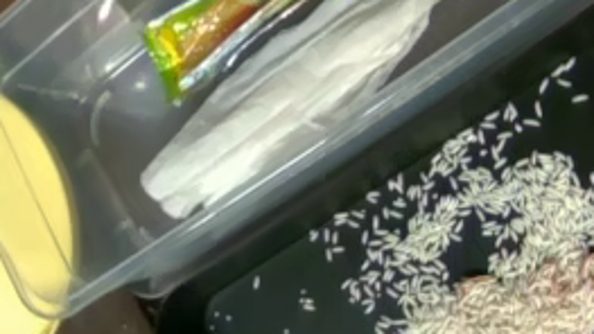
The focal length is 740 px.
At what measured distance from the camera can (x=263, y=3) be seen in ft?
1.185

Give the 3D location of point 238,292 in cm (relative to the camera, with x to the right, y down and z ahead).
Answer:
(-3.1, 6.4, 38.1)

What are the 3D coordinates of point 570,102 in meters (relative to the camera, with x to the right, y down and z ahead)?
(0.121, -0.029, 0.343)

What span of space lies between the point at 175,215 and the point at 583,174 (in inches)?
7.48

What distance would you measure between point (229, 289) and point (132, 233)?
61 mm

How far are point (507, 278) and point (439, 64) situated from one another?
0.109 meters

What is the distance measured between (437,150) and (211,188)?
0.359ft

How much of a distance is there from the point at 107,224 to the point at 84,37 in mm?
101

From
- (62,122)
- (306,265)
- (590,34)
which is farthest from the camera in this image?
(62,122)

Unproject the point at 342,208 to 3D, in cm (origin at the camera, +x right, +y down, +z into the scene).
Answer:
(2.1, 2.0, 36.8)

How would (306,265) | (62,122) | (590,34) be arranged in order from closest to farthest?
(590,34) → (306,265) → (62,122)

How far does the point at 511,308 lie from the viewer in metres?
0.344

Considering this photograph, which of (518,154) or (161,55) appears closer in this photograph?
(518,154)

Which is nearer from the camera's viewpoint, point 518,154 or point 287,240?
point 518,154

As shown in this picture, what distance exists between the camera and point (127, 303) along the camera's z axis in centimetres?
39.8

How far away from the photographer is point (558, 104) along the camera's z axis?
0.344 m

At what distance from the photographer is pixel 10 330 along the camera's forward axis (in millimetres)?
415

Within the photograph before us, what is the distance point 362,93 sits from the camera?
0.354 metres

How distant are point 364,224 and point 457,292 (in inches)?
2.04

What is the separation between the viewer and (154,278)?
38.8cm

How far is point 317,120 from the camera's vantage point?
1.167 feet

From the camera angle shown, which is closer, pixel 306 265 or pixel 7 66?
pixel 7 66

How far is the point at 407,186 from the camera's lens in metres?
0.360
